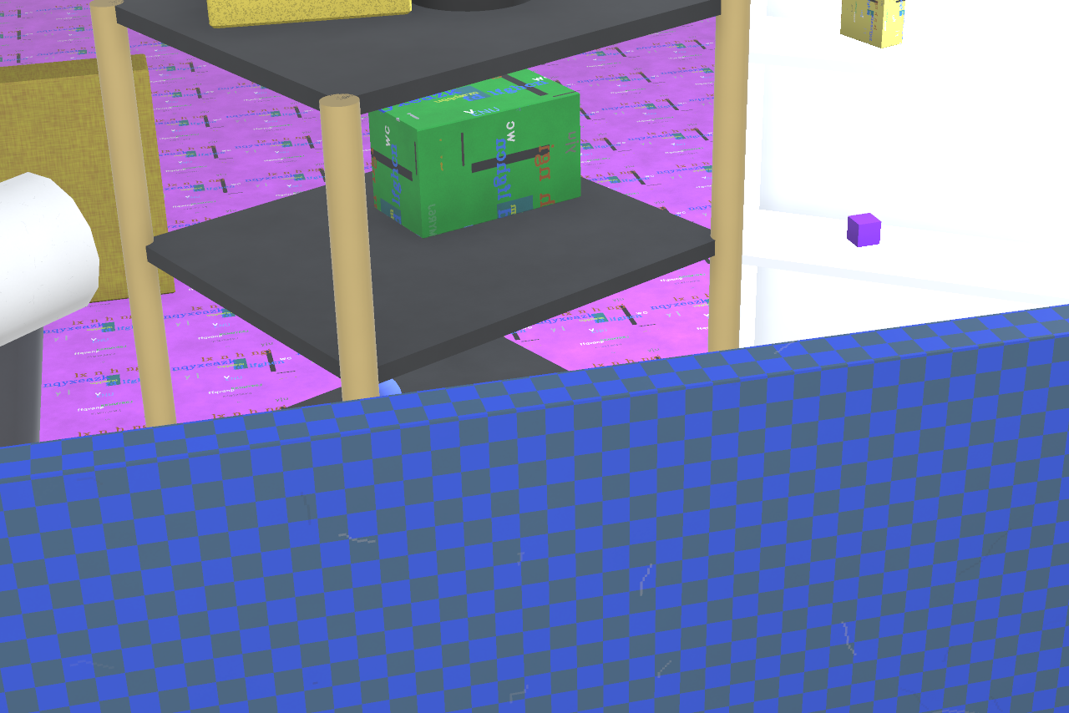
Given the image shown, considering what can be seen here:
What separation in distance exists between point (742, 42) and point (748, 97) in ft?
5.338

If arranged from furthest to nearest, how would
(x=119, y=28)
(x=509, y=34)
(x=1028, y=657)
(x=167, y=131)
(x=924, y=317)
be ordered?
(x=167, y=131) > (x=924, y=317) > (x=119, y=28) > (x=509, y=34) > (x=1028, y=657)

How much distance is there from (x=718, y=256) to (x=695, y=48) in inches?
142.11

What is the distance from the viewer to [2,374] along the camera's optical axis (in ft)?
2.505

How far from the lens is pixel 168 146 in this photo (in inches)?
161.07

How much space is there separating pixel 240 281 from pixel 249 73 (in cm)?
16.0

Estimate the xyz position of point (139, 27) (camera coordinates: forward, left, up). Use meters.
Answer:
(1.055, 0.229, 0.191)

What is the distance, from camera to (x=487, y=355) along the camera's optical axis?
1.336 m

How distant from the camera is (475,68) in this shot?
3.146ft

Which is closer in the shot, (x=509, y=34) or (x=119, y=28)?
(x=509, y=34)

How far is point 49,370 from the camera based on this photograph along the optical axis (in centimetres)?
311.3

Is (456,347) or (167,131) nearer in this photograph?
(456,347)

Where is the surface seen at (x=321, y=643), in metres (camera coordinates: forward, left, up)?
(0.558, 0.065, -0.088)

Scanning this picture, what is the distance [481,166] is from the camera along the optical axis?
1.144 m

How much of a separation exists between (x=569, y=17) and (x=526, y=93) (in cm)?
14.0

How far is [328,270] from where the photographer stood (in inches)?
43.32

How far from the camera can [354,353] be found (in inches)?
37.87

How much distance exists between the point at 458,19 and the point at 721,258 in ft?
0.752

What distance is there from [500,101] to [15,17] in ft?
13.832

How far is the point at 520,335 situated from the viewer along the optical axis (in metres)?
3.196

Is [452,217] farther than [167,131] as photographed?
No

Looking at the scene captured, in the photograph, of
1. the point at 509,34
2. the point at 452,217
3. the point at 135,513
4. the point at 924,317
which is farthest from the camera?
the point at 924,317

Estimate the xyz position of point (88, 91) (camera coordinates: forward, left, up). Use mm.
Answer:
(3178, 778, 463)
